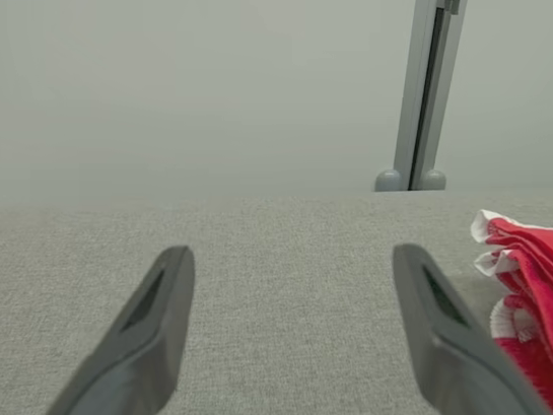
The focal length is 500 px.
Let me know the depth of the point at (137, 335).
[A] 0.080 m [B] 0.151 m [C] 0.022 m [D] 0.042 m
A
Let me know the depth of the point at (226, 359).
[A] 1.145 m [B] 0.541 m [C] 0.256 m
C
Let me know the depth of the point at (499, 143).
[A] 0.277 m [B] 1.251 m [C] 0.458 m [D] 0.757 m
D
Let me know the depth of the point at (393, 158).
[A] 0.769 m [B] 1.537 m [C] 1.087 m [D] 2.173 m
A
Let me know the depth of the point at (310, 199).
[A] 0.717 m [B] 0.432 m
B
